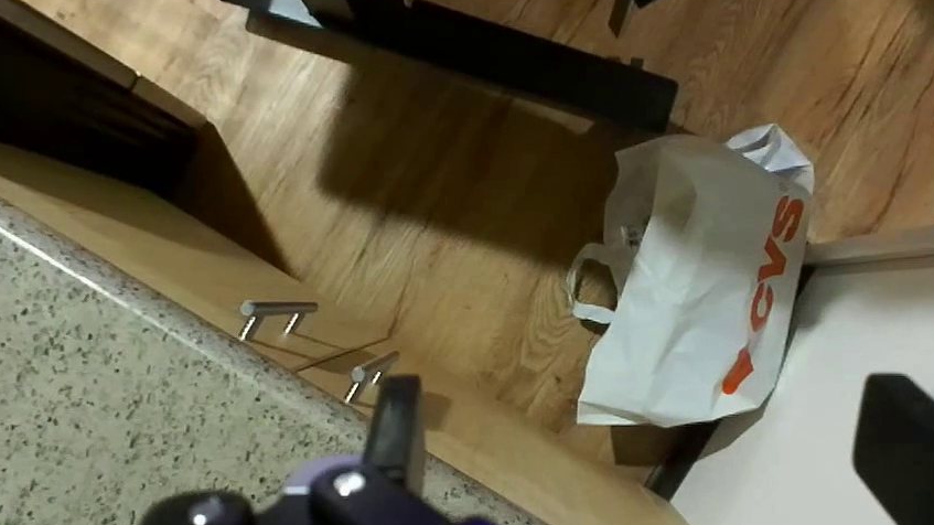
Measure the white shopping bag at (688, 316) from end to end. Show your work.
Actual size ≈ 34.3 cm
Endpoints: (686, 424), (692, 135)
Size in pixels = √((692 - 686)² + (424 - 135)²) = 289 px
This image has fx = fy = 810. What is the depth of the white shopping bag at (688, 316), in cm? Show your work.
Distance = focal length · actual size / size in pixels = 810 · 34.3 / 289 = 96.1 cm
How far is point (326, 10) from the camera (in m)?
1.125
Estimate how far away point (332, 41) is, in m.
1.198
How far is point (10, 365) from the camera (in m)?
0.395
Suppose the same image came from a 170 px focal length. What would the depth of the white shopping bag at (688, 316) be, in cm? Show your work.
Distance = focal length · actual size / size in pixels = 170 · 34.3 / 289 = 20.2 cm
